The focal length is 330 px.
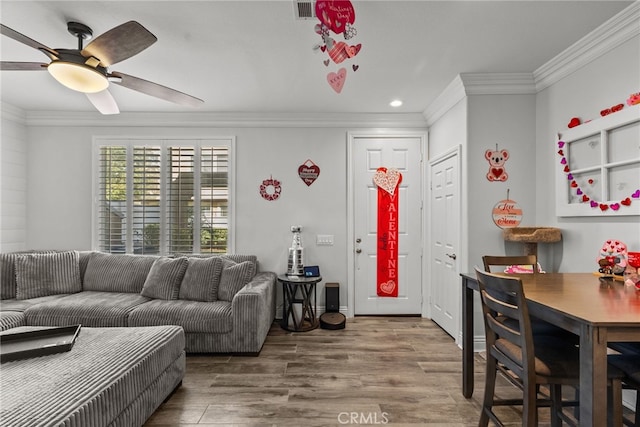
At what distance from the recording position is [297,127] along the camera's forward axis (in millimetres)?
4223

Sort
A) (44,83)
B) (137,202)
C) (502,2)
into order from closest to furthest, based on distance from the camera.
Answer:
(502,2) < (44,83) < (137,202)

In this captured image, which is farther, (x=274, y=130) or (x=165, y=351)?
(x=274, y=130)

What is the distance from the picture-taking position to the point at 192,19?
87.1 inches

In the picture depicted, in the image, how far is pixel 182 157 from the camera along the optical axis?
4.18 m

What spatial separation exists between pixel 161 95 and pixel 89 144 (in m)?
2.26

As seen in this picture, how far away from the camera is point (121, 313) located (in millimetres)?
3014

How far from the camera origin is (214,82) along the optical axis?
3.24 meters

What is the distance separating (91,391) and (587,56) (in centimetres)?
386

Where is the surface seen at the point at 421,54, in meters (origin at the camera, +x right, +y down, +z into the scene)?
(0.83, -1.30, 2.69)

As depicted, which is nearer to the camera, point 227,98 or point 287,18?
point 287,18

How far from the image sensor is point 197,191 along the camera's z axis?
4.18 metres

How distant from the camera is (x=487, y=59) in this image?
2.79m

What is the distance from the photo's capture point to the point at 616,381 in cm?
147

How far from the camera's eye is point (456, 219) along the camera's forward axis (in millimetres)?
3365

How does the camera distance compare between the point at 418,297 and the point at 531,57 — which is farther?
the point at 418,297

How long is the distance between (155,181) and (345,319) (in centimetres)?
292

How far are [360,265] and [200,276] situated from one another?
1938 millimetres

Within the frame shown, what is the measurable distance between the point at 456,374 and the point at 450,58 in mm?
2611

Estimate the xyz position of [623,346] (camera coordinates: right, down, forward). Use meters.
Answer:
(1.60, 0.70, 1.73)

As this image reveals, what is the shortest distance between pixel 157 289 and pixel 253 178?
169 cm

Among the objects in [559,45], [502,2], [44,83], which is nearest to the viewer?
[502,2]

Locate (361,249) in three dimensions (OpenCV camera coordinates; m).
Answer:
(0.53, 0.46, 4.21)
